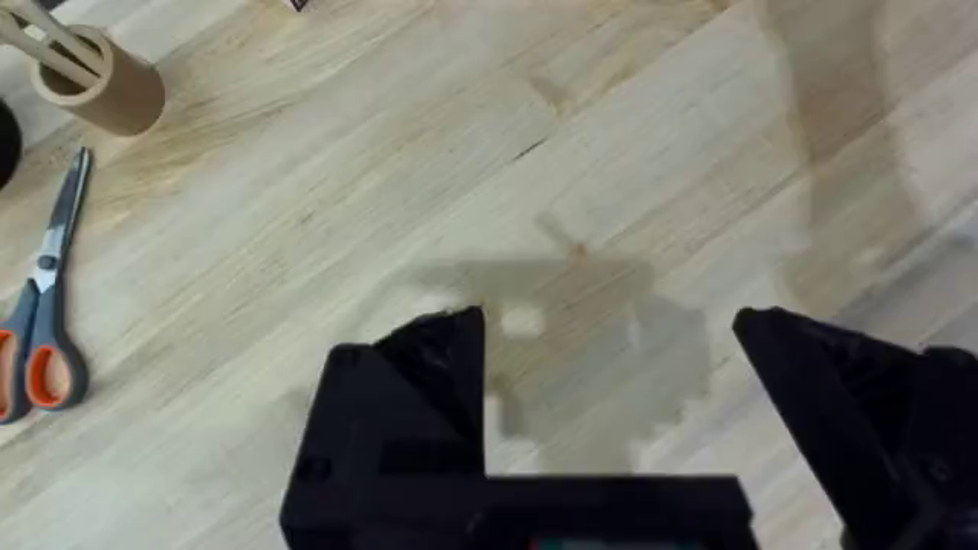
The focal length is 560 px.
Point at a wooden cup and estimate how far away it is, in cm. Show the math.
Location: (119, 104)
Endpoints: (79, 116), (122, 51)
Size in the image = √((122 − 79)² + (116 − 51)²) = 78 px
True size ≈ 5.4 cm
Distance from the camera = focal length × true size ÷ size in the image = 560 × 5.4 ÷ 78 = 38.8 cm
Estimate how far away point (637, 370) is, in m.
0.403
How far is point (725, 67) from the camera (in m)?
0.423
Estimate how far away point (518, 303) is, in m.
0.410
